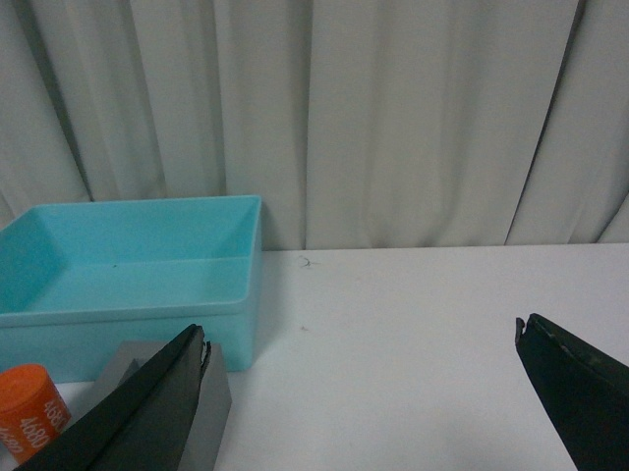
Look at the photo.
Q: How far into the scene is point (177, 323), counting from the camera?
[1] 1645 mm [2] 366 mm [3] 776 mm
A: 2
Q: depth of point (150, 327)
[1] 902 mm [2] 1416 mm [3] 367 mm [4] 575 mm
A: 3
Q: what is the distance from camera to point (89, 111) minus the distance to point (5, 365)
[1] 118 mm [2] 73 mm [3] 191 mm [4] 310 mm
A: 1
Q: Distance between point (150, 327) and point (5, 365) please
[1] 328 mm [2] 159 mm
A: 2
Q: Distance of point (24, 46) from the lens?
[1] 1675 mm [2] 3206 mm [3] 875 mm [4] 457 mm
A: 4
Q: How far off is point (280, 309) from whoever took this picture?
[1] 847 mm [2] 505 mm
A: 2
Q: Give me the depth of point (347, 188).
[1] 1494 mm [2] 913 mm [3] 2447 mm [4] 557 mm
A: 4
